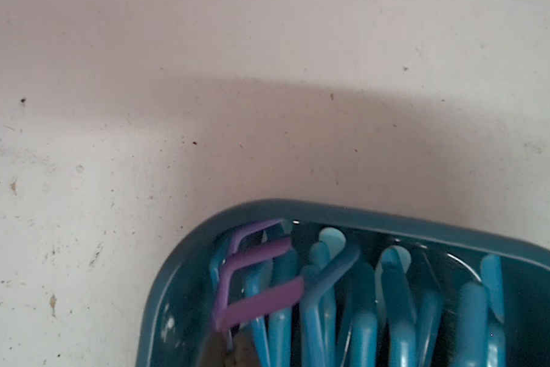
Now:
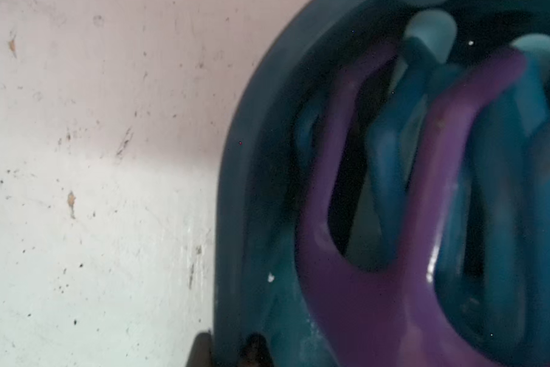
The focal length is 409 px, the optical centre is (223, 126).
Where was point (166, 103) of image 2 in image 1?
[127, 224]
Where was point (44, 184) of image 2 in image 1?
[31, 290]
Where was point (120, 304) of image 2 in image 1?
out of view
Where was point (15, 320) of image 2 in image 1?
out of view
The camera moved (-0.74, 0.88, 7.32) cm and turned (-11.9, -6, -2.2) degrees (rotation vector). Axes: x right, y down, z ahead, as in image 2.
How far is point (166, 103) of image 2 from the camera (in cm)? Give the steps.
Match in image 1: (127, 224)
Lens distortion: small, but non-square pixels can throw off triangulation
Depth by eye: about 14.7 cm
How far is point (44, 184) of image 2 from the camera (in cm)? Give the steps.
Match in image 1: (31, 290)
Lens distortion: small, but non-square pixels can throw off triangulation
Depth by eye: about 16.7 cm
